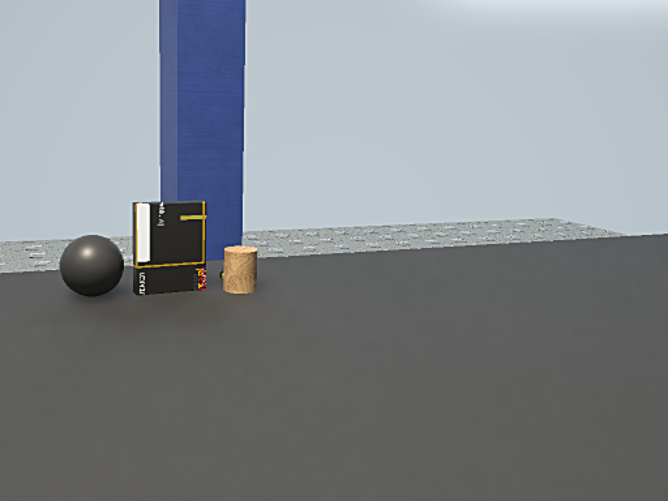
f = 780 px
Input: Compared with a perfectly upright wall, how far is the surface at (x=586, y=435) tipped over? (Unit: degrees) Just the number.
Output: 90
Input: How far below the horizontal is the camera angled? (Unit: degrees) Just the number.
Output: 11
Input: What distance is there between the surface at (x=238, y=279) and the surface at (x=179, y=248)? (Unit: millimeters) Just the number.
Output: 74
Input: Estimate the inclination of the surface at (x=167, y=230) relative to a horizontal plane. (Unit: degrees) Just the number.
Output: 90
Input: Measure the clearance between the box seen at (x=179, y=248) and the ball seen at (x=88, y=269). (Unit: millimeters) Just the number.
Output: 10
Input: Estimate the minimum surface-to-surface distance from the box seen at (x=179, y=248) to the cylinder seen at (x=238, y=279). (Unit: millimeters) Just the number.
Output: 20
